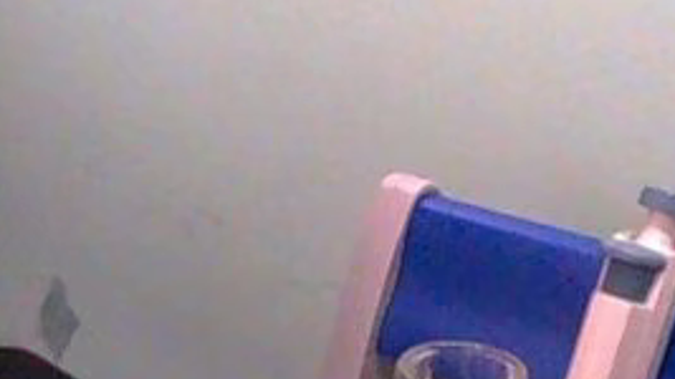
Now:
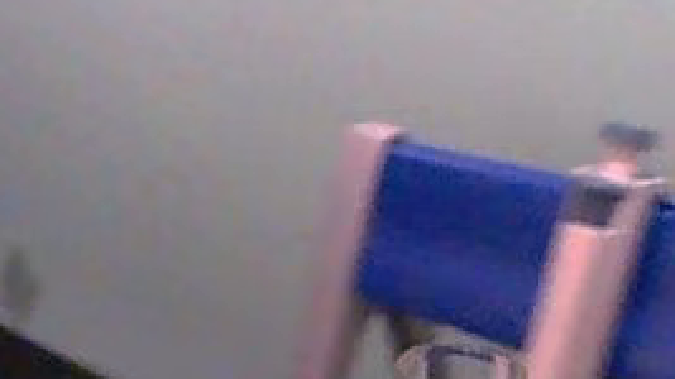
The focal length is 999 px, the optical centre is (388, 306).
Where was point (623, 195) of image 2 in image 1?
[661, 266]
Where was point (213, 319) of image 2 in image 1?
[243, 364]
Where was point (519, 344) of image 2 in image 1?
out of view
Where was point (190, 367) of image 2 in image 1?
out of view
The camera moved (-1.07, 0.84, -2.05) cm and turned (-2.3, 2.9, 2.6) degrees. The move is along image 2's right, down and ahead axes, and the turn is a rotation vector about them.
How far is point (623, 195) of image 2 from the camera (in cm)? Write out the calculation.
Same point in image 1: (661, 266)
Lens distortion: small
With the camera's turn undone = (661, 266) rotated by (2.3, -2.9, -2.6) degrees = (605, 215)
Parallax in y = 215 - 195 = 20 px
Pixels from centre = 215 - 306 = -91 px
Depth = (focal length * move down - pixels from centre * move ahead) / parallax = (999 * 0.84 - (-91) * (-2.05)) / 20 = (839.16 - 186.55) / 20 = 652.61 / 20 = 32.6 cm
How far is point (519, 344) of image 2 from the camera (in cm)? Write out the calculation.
Same point in image 1: out of view, so can't triangulate
Depth ~ 38.3 cm
